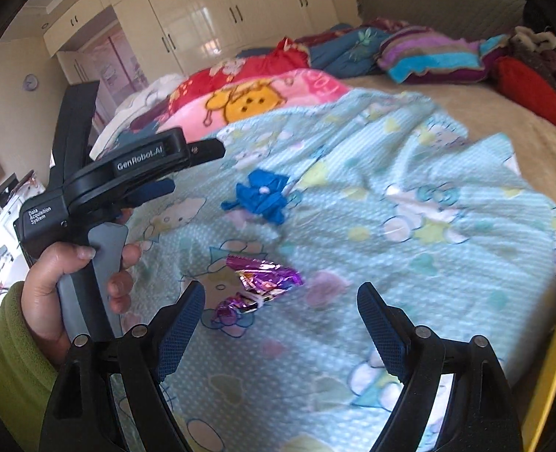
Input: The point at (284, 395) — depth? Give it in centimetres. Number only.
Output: 13
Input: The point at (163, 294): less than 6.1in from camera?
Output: No
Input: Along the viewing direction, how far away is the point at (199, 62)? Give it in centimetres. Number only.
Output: 194
